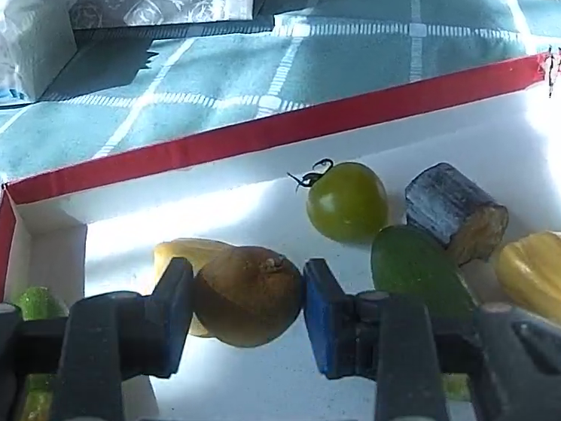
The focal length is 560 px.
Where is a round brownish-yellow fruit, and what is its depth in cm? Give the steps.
Location: (248, 293)
Edges: (248, 246), (248, 346)
Apparent size = 346 - 246 = 100 px
Physical size ≈ 2.6 cm
Distance = focal length * physical size / apparent size = 560 * 2.6 / 100 = 14.6 cm
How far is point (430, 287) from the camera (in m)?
0.18
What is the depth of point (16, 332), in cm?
8.7
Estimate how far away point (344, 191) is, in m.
0.23
